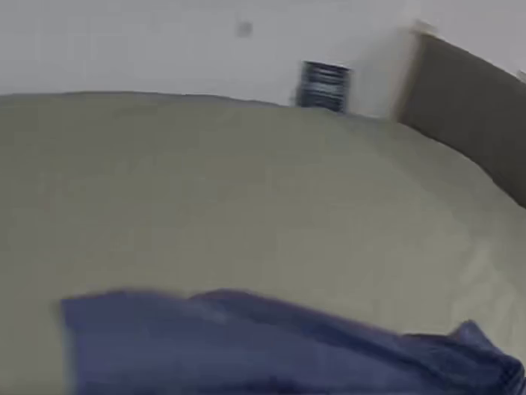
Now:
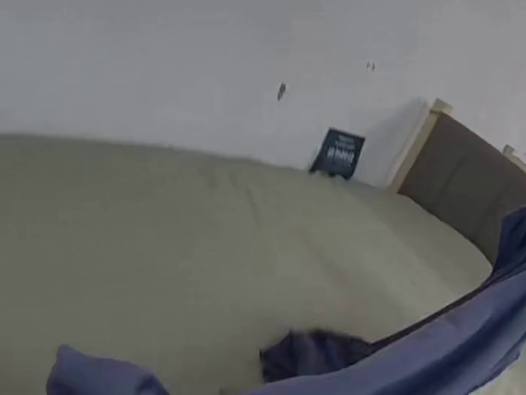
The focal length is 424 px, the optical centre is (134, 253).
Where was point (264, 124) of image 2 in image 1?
[235, 63]
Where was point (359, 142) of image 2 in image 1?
[342, 73]
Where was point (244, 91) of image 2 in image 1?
[207, 34]
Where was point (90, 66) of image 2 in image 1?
[55, 29]
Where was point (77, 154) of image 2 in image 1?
[45, 102]
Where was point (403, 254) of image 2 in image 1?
[379, 167]
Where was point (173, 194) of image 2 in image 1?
[126, 122]
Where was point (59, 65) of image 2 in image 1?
[28, 32]
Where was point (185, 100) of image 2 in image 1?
[150, 48]
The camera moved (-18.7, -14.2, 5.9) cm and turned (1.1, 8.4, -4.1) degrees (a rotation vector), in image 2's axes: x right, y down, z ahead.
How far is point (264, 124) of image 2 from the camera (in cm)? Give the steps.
Same point in image 1: (235, 63)
Lens distortion: too large to triangulate
Estimated depth ≈ 103.8 cm
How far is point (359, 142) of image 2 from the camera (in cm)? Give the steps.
Same point in image 1: (342, 73)
Lens distortion: too large to triangulate
Estimated depth ≈ 117.3 cm
